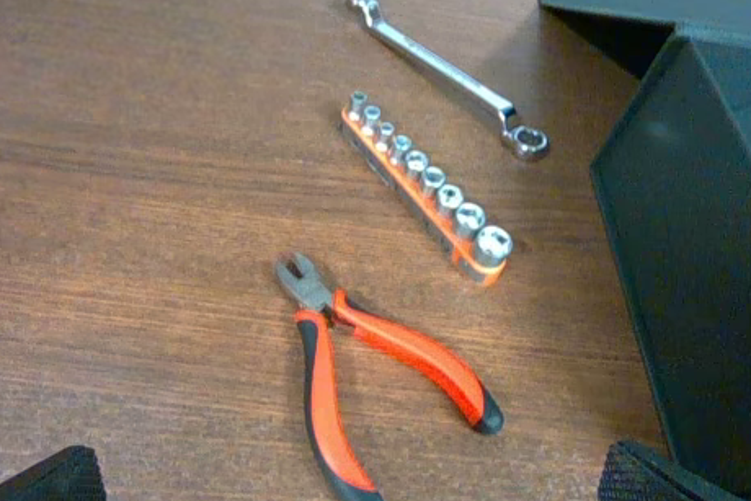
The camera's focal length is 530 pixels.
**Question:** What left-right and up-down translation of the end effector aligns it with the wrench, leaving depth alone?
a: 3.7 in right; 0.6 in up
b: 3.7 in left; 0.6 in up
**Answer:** a

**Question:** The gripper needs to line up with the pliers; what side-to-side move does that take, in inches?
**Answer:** 0.4 in left.

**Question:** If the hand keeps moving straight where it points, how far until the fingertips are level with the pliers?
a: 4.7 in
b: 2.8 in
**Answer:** a

